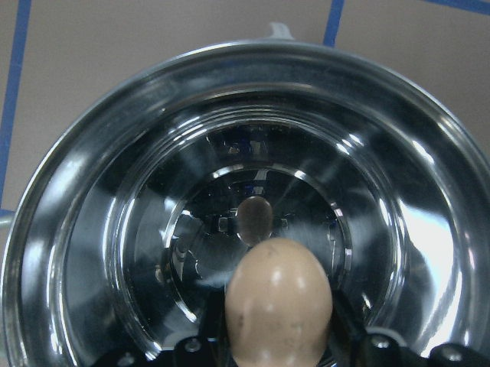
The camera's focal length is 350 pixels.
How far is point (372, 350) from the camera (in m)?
0.108
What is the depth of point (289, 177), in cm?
24.7
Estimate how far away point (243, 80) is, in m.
0.165
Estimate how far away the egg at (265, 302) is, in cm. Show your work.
Physical span ≈ 4.0 cm
Edges: (225, 302), (331, 302)
Span in the image = 331 - 225 = 106 px
Distance = focal length × physical span / span in the image = 350 × 4.0 / 106 = 13.2 cm
